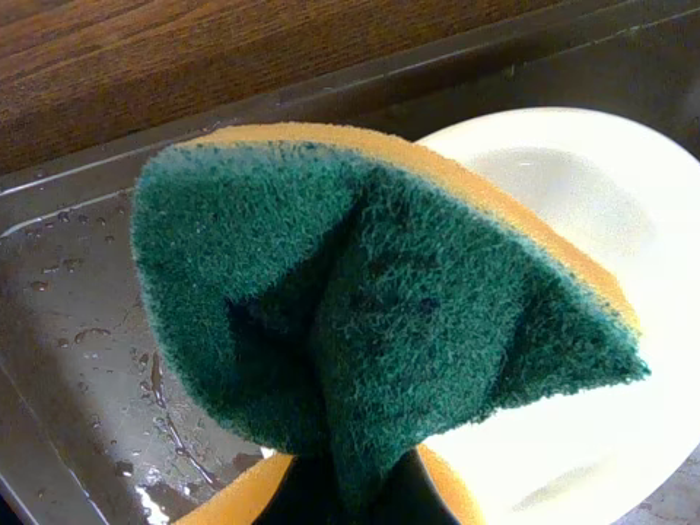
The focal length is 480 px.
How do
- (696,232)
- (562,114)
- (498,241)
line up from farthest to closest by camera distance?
(696,232), (562,114), (498,241)

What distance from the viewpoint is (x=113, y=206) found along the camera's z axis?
157 mm

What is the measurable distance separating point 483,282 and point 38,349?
0.553ft

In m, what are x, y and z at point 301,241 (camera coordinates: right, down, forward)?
(-0.007, -0.003, 0.065)

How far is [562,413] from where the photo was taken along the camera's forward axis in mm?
202

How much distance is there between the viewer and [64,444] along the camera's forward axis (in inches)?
7.09

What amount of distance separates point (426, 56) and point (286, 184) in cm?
11.3

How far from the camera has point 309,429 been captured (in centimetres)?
7.1

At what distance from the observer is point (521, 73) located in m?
0.158

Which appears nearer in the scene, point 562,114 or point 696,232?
point 562,114

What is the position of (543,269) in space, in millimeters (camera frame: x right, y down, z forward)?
(25, 1, 61)

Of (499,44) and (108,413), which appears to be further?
(108,413)

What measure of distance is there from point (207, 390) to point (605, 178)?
153 millimetres

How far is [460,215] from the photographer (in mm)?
60

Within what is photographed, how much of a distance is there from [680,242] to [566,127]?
0.223 ft

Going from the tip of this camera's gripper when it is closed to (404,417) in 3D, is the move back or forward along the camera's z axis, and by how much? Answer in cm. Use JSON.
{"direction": "back", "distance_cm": 2.9}

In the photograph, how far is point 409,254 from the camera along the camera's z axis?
6.1cm

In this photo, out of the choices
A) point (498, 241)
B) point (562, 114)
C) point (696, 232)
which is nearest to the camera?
point (498, 241)

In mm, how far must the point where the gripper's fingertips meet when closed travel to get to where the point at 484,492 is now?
145

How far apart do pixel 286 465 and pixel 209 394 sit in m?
0.016

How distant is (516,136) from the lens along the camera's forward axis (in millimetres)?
152

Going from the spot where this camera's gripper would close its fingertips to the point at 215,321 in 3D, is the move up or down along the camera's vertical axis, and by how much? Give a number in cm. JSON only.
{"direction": "up", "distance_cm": 2.5}

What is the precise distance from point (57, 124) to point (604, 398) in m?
0.232

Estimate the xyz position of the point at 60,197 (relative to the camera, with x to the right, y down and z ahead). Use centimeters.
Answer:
(-9.3, -2.1, 15.4)

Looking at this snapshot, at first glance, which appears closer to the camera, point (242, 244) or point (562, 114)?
point (242, 244)

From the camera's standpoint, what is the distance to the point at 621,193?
166mm

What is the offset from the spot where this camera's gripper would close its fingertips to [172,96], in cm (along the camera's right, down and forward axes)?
(-5.7, -8.6, 5.4)
